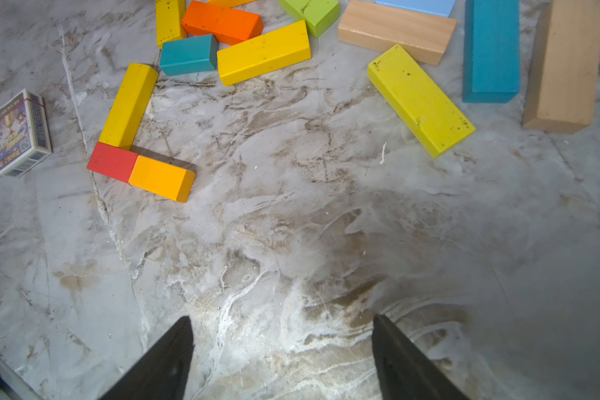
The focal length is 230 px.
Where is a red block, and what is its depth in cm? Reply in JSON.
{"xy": [113, 161], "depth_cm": 23.8}
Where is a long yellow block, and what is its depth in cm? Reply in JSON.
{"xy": [438, 123], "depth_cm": 17.1}
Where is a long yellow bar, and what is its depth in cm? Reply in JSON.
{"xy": [280, 47], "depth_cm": 21.4}
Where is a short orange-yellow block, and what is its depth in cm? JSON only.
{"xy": [161, 178], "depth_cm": 21.9}
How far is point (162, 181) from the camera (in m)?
0.22
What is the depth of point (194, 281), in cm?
20.8
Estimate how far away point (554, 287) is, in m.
0.15
